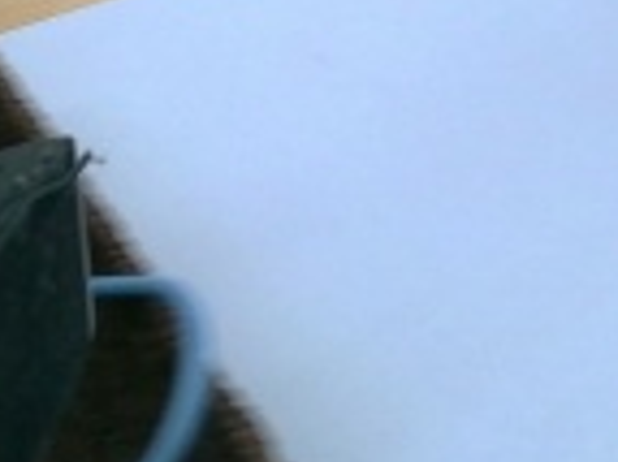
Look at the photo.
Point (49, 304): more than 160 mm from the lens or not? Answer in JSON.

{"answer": false}

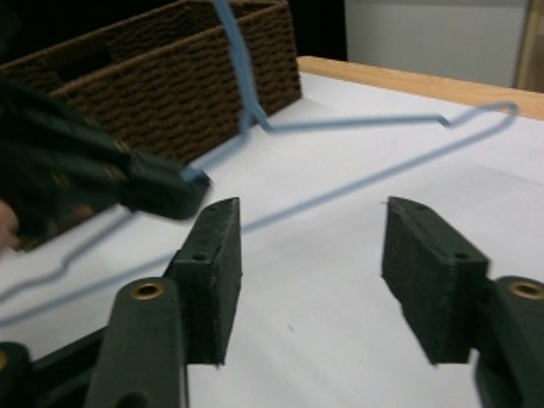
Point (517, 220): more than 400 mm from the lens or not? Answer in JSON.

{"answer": false}

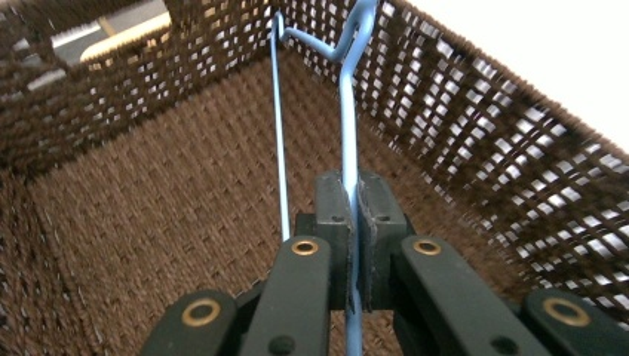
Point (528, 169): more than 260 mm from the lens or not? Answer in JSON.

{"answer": false}

